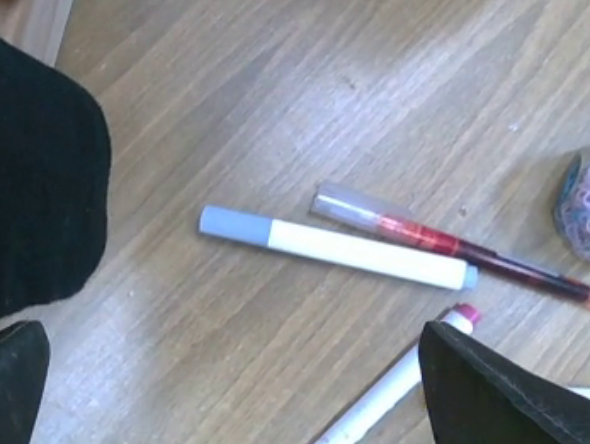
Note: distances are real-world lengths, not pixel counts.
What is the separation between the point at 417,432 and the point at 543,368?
64 mm

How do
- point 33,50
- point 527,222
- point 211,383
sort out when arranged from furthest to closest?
point 527,222, point 211,383, point 33,50

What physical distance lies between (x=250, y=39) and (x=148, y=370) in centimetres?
15.3

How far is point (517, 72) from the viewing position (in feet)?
1.030

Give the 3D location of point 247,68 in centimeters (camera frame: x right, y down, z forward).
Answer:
(-2.2, -6.8, 30.1)

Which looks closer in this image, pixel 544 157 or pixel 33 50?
pixel 33 50

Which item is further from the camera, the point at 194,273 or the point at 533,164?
the point at 533,164

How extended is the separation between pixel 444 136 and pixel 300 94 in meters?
0.068

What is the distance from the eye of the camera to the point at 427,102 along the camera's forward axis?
1.012ft

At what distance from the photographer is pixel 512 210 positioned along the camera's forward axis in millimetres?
308

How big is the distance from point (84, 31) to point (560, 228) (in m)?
0.231

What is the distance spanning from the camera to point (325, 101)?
0.304 m

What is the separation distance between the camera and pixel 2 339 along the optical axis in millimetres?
125

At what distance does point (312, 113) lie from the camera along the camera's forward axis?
0.303 m

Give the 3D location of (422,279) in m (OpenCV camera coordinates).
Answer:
(0.055, 0.025, 0.290)

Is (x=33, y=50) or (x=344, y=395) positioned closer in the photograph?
(x=33, y=50)

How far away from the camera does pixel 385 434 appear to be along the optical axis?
0.962 ft

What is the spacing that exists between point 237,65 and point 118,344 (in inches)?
5.29

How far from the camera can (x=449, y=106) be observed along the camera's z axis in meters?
0.309

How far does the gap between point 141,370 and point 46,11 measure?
0.506ft

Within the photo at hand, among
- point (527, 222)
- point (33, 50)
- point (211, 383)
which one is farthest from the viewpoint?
point (527, 222)

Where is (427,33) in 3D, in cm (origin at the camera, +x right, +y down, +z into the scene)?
(6.0, -8.6, 31.1)

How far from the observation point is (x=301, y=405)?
29.1 cm
